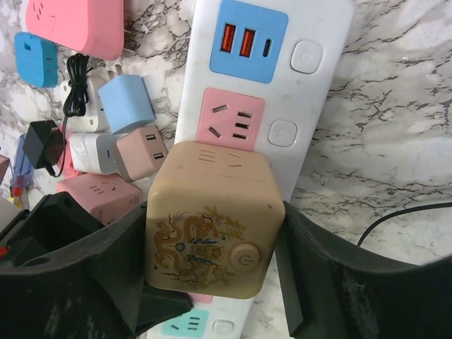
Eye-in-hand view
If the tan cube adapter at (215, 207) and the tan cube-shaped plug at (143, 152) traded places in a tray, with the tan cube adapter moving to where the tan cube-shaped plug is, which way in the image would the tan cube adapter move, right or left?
Left.

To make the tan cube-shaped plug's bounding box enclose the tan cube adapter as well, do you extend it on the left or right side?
Right.

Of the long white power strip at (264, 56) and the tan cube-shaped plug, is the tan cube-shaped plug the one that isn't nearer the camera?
Yes.

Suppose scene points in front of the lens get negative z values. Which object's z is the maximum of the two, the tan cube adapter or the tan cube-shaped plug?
The tan cube adapter.

